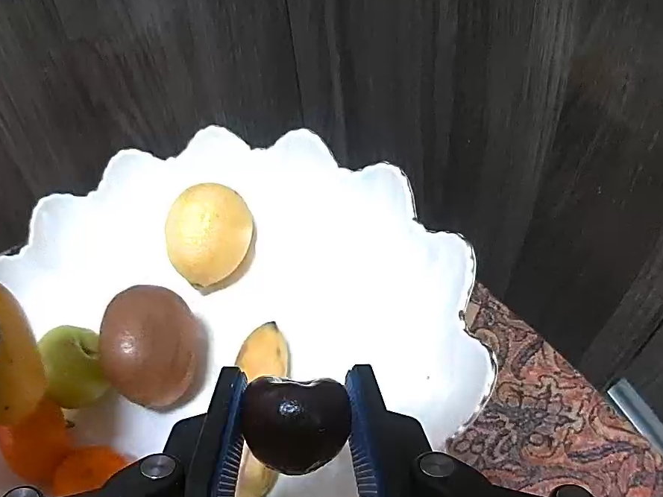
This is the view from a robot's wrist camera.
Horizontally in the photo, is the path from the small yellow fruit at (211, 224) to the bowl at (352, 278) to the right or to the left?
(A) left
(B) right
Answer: B
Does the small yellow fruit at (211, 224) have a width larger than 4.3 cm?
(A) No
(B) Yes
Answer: B
